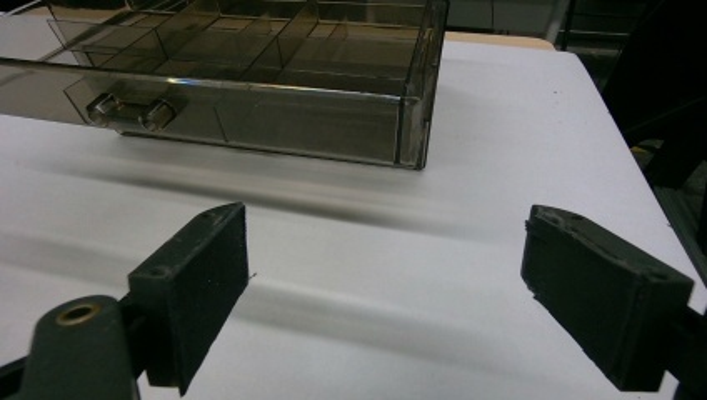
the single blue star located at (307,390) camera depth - not in this picture
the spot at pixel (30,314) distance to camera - 171mm
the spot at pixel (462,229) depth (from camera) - 208mm
